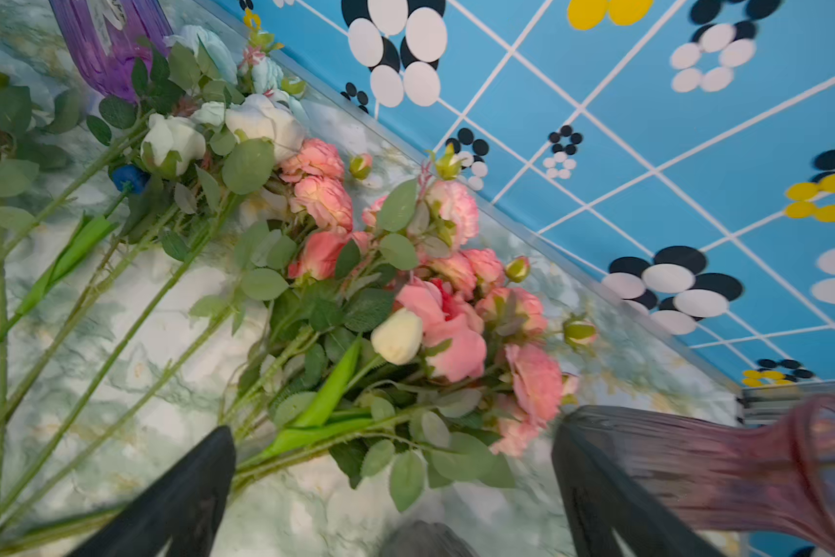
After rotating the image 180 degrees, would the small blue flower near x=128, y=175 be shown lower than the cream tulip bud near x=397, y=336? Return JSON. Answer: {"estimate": "yes"}
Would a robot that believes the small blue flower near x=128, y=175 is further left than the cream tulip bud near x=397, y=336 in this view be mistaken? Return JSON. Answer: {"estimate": "no"}
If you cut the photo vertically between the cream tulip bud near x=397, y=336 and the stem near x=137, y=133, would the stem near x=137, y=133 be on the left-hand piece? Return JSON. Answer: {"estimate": "yes"}
